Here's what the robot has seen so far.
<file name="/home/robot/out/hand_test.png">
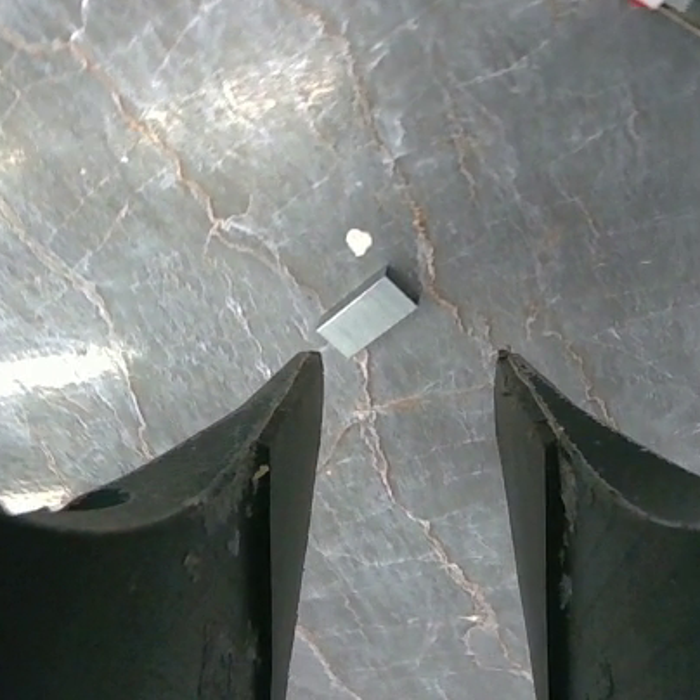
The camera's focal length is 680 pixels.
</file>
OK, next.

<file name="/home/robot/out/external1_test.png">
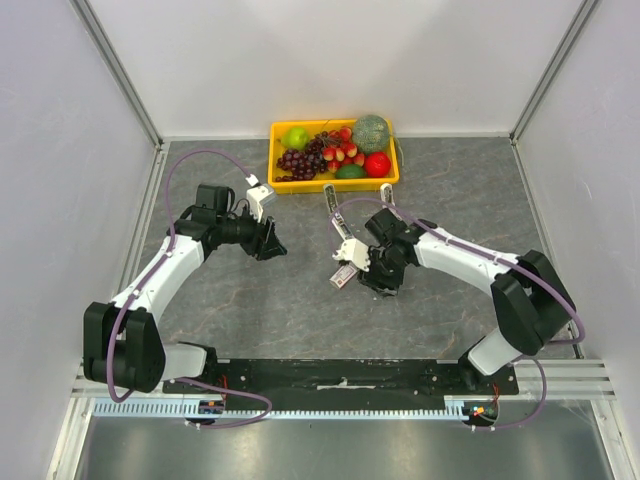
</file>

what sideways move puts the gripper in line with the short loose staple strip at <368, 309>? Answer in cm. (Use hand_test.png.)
Left 1.0 centimeters
